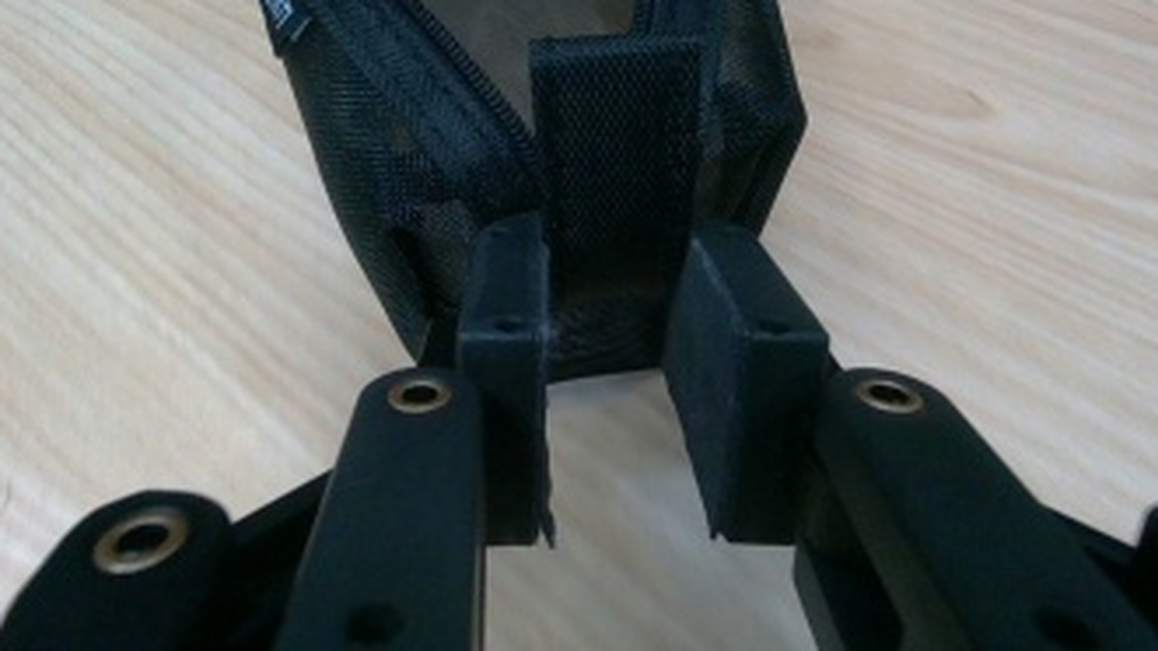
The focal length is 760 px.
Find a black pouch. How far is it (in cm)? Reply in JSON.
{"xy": [537, 8], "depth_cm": 21.8}
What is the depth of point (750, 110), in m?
0.103
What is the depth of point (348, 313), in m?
0.163
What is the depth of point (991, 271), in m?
0.163
